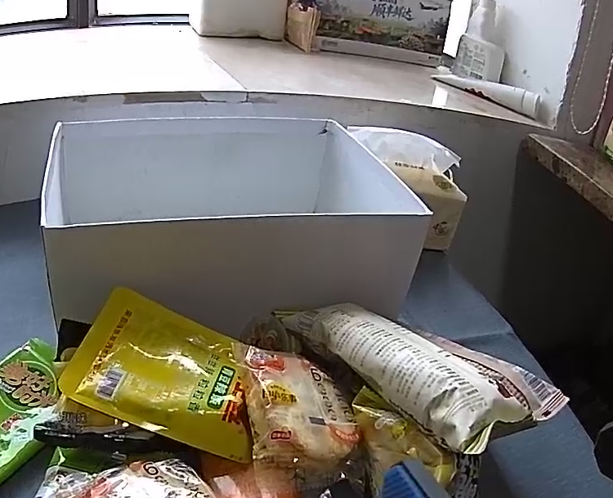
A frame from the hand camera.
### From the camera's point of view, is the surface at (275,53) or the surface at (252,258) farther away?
the surface at (275,53)

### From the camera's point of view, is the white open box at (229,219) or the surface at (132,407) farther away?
the white open box at (229,219)

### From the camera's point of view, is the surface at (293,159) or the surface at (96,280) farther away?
the surface at (293,159)

